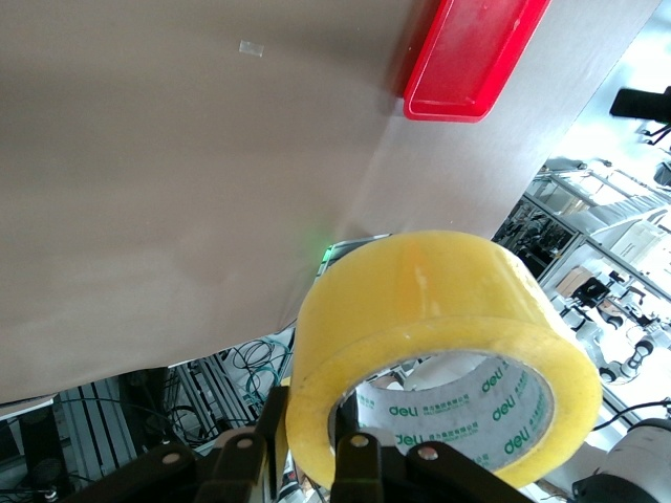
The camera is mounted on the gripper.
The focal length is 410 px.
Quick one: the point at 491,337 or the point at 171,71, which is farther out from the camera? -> The point at 171,71
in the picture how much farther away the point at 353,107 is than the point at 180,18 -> 9.1 inches
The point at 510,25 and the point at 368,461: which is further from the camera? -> The point at 510,25
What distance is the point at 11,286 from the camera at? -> 20.3 inches
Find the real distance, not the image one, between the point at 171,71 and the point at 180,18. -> 2.3 inches
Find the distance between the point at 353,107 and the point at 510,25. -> 13.9 inches
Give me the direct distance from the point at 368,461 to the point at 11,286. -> 23.3 inches
